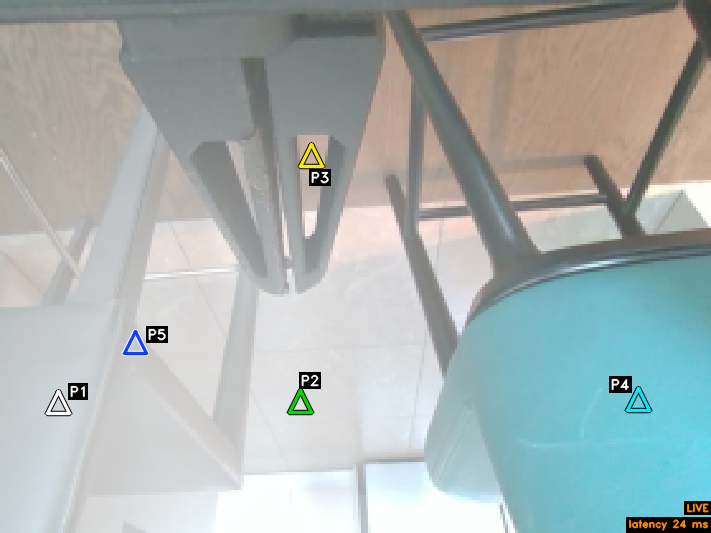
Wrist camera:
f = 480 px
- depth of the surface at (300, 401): 70.2 inches
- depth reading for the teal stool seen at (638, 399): 10.3 inches
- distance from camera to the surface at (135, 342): 15.3 inches
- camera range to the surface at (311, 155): 37.3 inches
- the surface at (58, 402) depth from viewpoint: 12.3 inches
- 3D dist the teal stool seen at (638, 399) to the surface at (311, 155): 30.8 inches
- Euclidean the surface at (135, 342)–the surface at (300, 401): 57.6 inches
